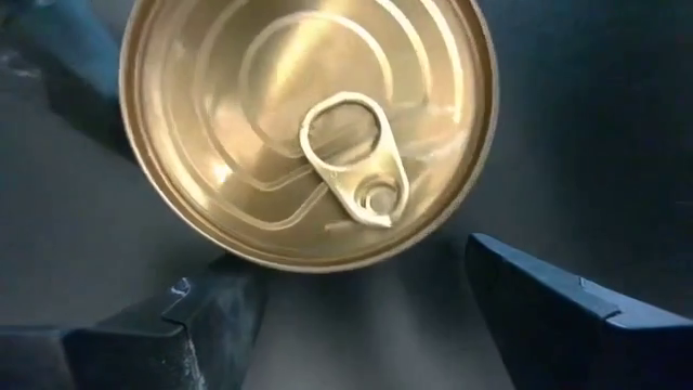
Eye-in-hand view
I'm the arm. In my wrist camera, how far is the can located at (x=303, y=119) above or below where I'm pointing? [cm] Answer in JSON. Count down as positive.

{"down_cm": -4.2}

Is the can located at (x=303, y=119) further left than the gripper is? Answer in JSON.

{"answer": true}

